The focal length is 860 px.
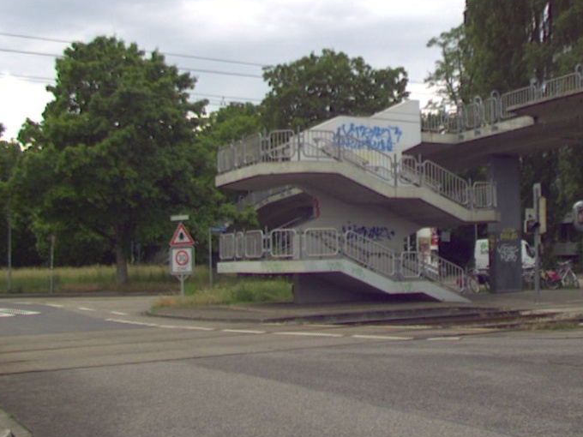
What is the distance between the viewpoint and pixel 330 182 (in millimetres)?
26519

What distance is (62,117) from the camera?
146 feet

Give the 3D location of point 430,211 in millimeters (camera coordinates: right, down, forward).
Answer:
(4453, -230, 27138)

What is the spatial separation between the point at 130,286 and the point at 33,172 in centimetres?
888

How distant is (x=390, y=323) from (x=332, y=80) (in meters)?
34.5

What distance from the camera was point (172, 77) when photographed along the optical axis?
159 ft

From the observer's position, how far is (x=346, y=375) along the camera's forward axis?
10.7m

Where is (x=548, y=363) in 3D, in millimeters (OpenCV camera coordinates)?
(3495, 1922, 11432)

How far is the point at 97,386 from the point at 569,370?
5.98 metres

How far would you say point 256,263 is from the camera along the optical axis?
100ft

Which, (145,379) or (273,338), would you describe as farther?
(273,338)

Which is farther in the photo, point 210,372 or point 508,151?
point 508,151

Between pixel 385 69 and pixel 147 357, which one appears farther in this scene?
pixel 385 69

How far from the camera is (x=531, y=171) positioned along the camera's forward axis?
63664 millimetres

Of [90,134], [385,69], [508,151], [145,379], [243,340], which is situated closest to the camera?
[145,379]

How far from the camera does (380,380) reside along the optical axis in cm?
1024

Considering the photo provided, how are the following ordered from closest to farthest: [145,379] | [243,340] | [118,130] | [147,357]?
1. [145,379]
2. [147,357]
3. [243,340]
4. [118,130]

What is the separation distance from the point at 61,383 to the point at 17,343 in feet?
25.4

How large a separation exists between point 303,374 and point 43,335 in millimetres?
10945

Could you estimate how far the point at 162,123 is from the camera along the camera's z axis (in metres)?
46.6

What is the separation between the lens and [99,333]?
67.7 ft

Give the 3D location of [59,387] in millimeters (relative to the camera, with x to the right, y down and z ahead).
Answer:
(-2949, 2101, 11034)

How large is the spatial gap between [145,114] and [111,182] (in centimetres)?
369
